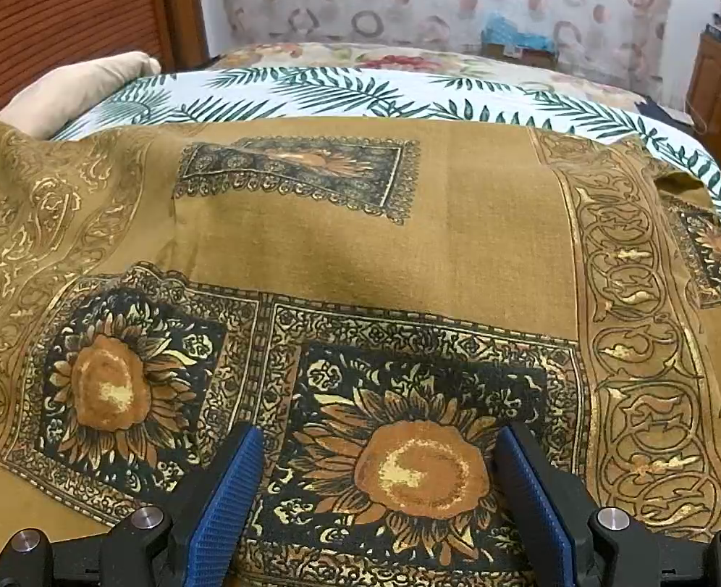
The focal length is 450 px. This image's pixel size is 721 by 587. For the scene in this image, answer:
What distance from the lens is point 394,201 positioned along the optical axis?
17.0cm

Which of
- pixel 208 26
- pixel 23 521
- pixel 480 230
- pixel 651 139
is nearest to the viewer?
pixel 23 521

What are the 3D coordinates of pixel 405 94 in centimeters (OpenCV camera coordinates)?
(3.3, -14.9, 31.1)

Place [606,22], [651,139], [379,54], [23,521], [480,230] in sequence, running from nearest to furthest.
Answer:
[23,521] → [480,230] → [651,139] → [379,54] → [606,22]

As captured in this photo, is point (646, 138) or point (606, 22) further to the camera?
point (606, 22)

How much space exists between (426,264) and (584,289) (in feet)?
0.183

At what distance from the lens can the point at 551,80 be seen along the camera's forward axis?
1160 mm

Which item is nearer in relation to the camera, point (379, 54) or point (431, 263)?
point (431, 263)

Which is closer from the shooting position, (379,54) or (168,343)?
(168,343)

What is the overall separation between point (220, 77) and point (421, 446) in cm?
39.4

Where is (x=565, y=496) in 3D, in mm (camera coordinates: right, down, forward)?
(41, 41, 77)

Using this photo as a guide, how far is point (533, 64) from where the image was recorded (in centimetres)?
158.6

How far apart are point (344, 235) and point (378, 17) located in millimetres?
2119

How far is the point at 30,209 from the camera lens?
0.211 meters

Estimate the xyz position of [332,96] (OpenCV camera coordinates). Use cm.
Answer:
(-2.2, -14.9, 31.5)

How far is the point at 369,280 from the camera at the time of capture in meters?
0.139

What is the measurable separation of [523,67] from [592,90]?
238mm

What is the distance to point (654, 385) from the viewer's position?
114mm

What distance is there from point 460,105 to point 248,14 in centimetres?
221.1

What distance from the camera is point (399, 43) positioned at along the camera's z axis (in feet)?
6.219

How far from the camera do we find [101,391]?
0.122 m

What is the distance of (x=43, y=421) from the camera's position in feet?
0.390

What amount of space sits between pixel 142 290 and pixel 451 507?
122 millimetres
